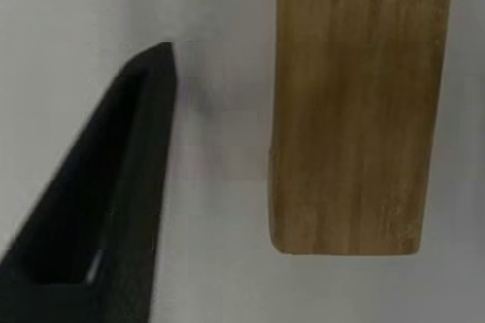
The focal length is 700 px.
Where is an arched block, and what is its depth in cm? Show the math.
Location: (361, 86)
Endpoints: (274, 87), (439, 91)
Size in pixels = sqrt((439 - 274)**2 + (91 - 87)**2) = 165 px
Physical size ~ 2.8 cm
Distance = focal length * physical size / size in pixels = 700 * 2.8 / 165 = 11.9 cm
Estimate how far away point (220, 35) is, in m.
0.143
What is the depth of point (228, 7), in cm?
14.1
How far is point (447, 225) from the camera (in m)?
0.165
